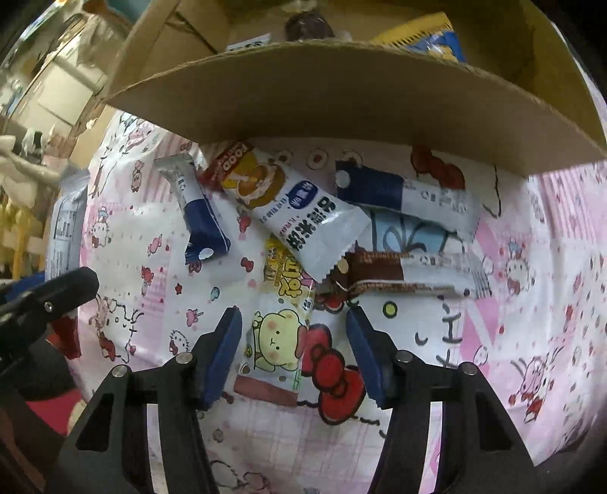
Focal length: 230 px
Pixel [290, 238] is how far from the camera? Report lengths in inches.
That's 4.6 in.
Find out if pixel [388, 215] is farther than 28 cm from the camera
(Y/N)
N.
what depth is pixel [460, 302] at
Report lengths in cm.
Roughly 10.8 cm.
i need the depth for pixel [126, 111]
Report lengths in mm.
91 mm.
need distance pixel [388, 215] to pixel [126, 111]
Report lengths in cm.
My estimate is 16.9 cm.
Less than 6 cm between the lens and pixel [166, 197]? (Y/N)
N.
